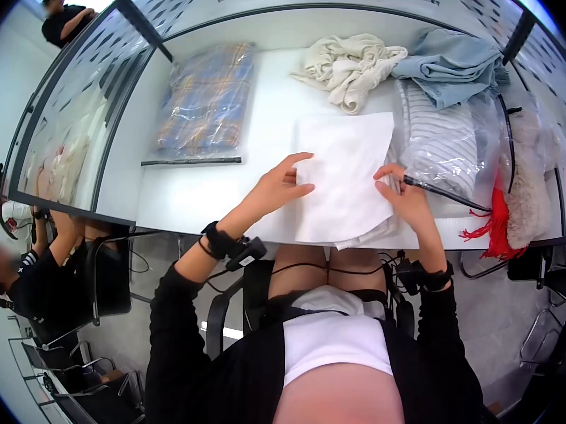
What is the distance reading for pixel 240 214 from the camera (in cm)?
30.5

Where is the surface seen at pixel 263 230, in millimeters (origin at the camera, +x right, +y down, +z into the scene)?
(-36, 35, 406)

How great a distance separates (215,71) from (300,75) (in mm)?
213

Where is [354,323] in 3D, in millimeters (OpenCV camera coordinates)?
(94, 146, 246)

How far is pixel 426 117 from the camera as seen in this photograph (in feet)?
0.984

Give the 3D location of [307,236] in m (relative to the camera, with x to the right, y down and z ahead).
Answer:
(0.039, 0.039, 0.351)

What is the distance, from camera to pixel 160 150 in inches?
17.30

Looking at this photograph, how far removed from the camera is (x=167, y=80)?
0.445 m

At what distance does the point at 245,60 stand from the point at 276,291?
0.598 metres

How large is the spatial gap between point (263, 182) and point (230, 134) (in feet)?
0.541

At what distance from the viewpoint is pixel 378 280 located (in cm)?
52.6

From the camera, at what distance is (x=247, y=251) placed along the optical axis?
33.1 centimetres

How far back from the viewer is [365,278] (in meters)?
0.533

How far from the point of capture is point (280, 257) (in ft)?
1.934

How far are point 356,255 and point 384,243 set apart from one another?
0.732ft

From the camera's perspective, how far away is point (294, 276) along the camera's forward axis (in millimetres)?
550
